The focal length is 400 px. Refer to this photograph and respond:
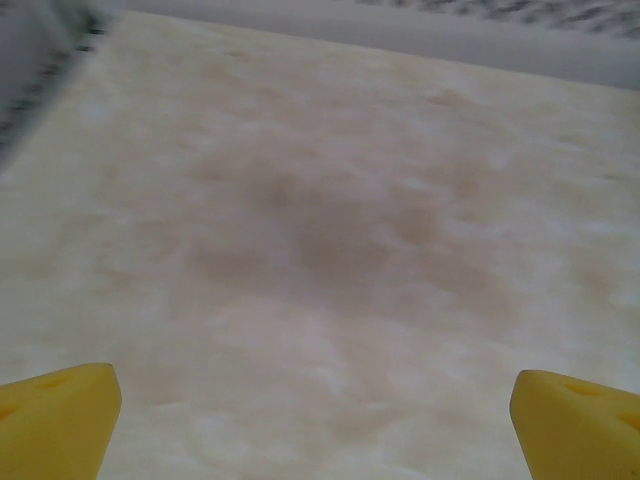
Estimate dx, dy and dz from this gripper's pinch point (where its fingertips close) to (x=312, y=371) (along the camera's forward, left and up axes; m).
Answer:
(0.162, 0.001, -0.049)

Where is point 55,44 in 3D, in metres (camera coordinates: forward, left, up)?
(0.435, 0.289, 0.222)

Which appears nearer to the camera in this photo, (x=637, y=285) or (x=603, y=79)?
(x=637, y=285)

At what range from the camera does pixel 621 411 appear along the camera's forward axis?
2.75 inches

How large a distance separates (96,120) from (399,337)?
1.079 ft

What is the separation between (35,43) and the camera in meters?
0.41

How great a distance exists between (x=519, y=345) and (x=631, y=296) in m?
0.09

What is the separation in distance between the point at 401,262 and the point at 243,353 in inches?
5.10

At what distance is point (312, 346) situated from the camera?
0.864 ft

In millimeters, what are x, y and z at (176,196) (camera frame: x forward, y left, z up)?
(321, 112, 38)

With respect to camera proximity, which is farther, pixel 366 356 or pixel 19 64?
pixel 19 64

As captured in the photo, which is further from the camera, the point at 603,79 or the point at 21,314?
the point at 603,79

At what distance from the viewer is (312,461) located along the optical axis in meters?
0.23

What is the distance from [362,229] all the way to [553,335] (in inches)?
5.92

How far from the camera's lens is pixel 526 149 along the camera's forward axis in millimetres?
339

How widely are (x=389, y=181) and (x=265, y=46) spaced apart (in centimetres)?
20.7

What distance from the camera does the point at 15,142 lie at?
36.1 centimetres

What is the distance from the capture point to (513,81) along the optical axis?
1.232 ft

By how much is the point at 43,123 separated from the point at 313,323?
31.4cm

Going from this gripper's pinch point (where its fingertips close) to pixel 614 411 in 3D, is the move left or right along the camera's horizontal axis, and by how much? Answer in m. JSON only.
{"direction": "right", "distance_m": 0.053}

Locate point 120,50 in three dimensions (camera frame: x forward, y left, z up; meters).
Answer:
(0.407, 0.202, 0.202)

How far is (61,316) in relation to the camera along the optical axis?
0.28m

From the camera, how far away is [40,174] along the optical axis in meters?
0.33

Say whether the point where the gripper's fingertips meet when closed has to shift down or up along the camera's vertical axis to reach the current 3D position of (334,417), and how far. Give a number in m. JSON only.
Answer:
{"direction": "down", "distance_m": 0.074}

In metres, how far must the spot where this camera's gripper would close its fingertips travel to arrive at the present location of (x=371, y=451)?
0.17
